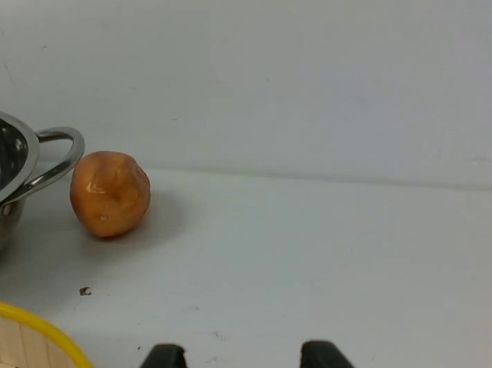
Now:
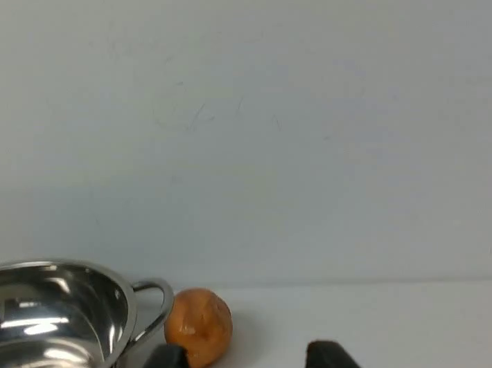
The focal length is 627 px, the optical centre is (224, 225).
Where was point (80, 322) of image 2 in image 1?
out of view
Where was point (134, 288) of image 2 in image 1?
[40, 137]
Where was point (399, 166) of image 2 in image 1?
[359, 41]
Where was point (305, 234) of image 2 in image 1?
[245, 114]
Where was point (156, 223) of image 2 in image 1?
[76, 80]
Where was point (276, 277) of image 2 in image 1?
[205, 161]
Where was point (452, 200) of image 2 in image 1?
[410, 90]
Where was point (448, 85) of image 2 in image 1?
out of view
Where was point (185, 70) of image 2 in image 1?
out of view
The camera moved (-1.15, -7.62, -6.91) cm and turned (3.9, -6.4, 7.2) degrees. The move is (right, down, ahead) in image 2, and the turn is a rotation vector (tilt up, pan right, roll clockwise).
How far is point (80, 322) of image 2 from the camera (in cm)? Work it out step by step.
Same point in image 1: out of view, so can't triangulate
Estimated depth ≈ 60.9 cm
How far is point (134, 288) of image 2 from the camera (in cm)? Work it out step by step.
Same point in image 1: (40, 137)
Lens distortion: small
Corrected for the turn = (40, 137) rotated by (-3.9, 6.4, -7.2) degrees = (108, 200)
Shift in y = 200 − 288 = -88 px
Pixels from centre = 200 − 225 = -25 px
Depth = (focal length × move down − pixels from centre × move ahead) ÷ shift = (627 × (-7.62) − (-25) × (-6.91)) ÷ (-88) = (-4777.74 − 172.75) ÷ (-88) = -4950.49 ÷ (-88) = 56.3 cm
